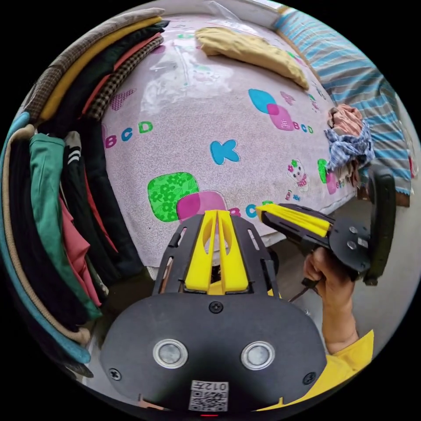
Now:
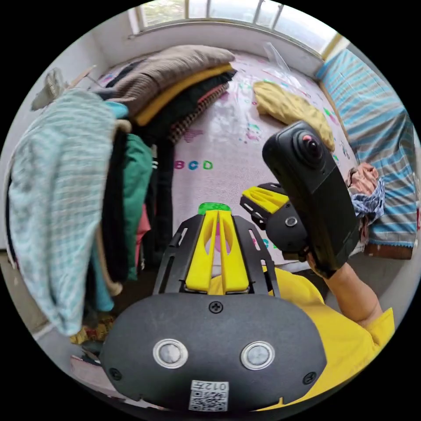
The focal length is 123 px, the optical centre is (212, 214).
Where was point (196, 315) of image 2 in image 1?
on the gripper
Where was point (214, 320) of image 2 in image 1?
on the gripper
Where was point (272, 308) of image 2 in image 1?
on the gripper
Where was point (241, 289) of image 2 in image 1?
on the gripper
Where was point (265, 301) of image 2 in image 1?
on the gripper
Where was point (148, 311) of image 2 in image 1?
on the gripper
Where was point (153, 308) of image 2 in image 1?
on the gripper
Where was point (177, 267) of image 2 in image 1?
on the gripper
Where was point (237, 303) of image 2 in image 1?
on the gripper
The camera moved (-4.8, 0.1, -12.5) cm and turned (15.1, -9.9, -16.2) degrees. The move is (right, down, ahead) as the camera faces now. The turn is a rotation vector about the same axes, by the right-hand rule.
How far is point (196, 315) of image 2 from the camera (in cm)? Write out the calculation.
Match in image 1: it moves with the camera, so can't triangulate
Depth ~ 4.3 cm
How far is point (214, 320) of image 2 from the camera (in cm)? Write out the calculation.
Match in image 1: it moves with the camera, so can't triangulate
Depth ~ 4.1 cm
